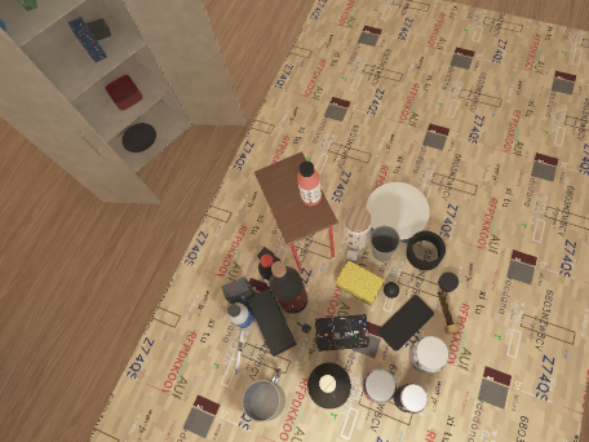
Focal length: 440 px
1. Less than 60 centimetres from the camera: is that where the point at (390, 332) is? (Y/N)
N.
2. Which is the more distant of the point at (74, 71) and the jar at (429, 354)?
The point at (74, 71).
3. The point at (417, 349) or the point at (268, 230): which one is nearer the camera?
Looks like the point at (417, 349).
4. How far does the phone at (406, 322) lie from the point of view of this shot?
Close to 113.8 centimetres.
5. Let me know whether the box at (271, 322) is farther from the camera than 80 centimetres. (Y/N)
Y.
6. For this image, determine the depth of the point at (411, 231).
I'd say 122.4 centimetres.
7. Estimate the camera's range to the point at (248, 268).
Around 125.2 centimetres.
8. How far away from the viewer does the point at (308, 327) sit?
I'd say 116.6 centimetres.
